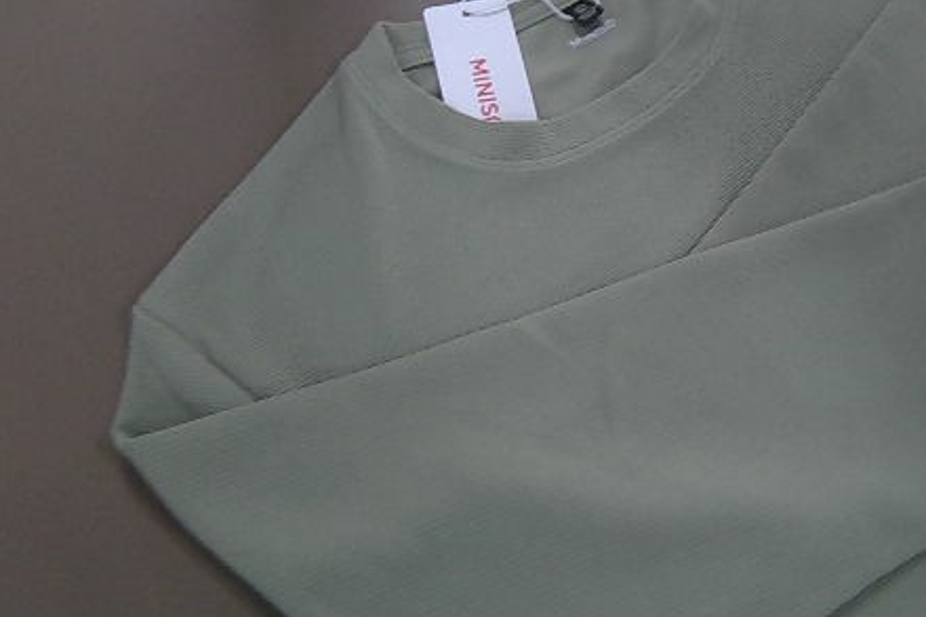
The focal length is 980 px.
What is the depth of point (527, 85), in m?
0.457
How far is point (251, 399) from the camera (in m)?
0.389
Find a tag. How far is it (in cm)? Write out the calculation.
Position in the image: (478, 60)
Opposite edges: (438, 73), (520, 54)
Size in pixels = sqrt((520 - 438)^2 + (73 - 54)^2) = 84 px
Actual size ≈ 4.0 cm
Distance = focal length * actual size / size in pixels = 980 * 4.0 / 84 = 46.7 cm
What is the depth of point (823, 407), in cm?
41.0
